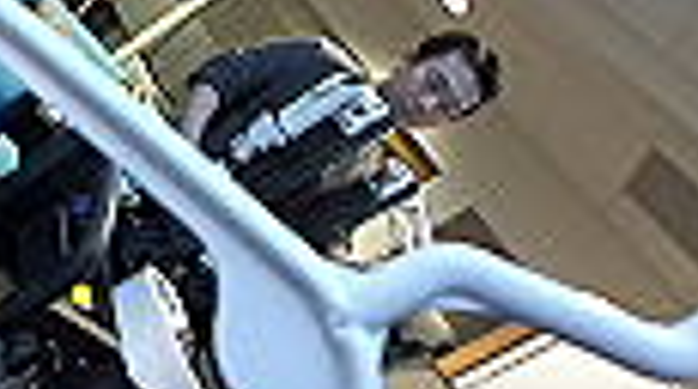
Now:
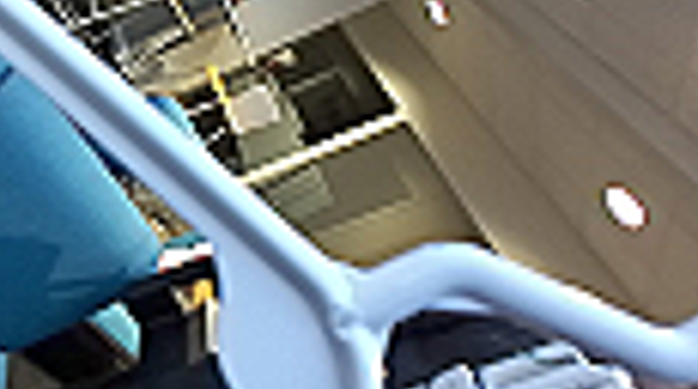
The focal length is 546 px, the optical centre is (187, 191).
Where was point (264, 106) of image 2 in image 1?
out of view
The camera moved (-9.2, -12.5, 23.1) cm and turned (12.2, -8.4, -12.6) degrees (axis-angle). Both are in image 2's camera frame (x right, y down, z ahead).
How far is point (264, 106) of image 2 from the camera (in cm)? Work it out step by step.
Match in image 1: out of view, so can't triangulate
Depth ≈ 378.0 cm
